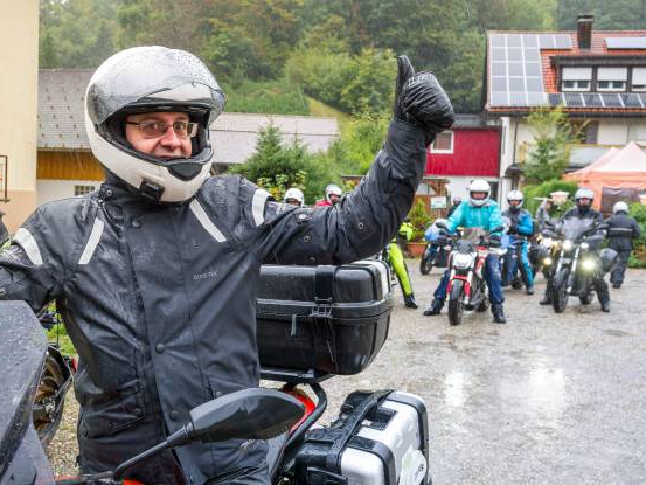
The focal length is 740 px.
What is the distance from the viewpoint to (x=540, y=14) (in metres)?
72.8

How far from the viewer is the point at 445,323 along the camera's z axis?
1009 cm

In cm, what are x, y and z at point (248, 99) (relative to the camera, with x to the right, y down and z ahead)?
(-635, -1209, 6219)

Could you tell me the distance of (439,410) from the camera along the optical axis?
19.1 feet

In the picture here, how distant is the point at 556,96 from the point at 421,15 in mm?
32061

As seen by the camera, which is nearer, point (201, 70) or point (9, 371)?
point (9, 371)

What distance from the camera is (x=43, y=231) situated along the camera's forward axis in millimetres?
2090

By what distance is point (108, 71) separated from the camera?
2138 millimetres

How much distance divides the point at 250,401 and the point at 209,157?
39.6 inches

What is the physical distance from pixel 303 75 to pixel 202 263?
6729 cm

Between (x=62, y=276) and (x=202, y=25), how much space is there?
69999 mm

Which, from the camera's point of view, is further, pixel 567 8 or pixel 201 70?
pixel 567 8

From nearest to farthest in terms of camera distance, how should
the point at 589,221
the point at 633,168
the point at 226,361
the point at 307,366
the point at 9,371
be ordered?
the point at 9,371
the point at 226,361
the point at 307,366
the point at 589,221
the point at 633,168

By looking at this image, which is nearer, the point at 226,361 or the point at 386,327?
the point at 226,361

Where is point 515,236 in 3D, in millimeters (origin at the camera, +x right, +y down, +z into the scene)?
(3566, -108, 13840)

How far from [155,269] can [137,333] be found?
7.4 inches

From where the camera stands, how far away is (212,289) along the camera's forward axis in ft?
6.98

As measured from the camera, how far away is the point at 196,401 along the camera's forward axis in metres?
1.99

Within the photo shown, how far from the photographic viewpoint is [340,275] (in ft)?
9.94

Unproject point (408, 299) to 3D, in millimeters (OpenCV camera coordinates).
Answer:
(1289, 868, 11237)

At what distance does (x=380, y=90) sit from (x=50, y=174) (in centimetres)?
3434

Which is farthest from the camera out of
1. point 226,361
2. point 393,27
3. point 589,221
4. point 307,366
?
point 393,27

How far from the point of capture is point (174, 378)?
6.44 feet
